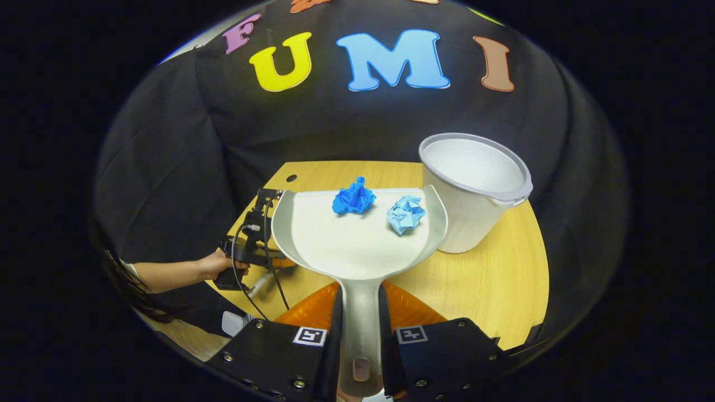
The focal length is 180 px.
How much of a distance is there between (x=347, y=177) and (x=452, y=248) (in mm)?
479

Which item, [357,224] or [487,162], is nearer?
[357,224]

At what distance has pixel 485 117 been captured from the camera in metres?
0.487

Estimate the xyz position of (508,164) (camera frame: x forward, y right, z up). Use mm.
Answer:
(299, 348, 108)

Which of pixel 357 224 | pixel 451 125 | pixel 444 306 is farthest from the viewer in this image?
pixel 451 125

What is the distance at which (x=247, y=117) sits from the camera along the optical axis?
0.604m

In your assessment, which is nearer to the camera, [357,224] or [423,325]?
[423,325]

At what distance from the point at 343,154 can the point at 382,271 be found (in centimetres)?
67.7

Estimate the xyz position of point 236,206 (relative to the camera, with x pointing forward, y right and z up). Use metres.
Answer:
(0.990, -0.808, -0.007)

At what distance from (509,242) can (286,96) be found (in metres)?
0.954

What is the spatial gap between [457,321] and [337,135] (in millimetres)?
735

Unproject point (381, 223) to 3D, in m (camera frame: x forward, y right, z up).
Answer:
(0.193, 0.025, -0.023)

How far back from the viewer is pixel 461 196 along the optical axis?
0.258 meters

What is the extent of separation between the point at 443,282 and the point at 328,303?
363 mm

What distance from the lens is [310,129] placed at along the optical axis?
0.658 metres

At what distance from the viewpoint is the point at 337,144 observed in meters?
0.707

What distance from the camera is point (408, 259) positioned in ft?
0.531

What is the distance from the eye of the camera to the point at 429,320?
7.9cm

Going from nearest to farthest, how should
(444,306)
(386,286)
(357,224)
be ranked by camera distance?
(386,286), (357,224), (444,306)

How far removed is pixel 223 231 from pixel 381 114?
1.164 m

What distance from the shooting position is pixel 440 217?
170 millimetres

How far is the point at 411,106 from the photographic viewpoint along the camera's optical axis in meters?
0.527

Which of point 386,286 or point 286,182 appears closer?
point 386,286
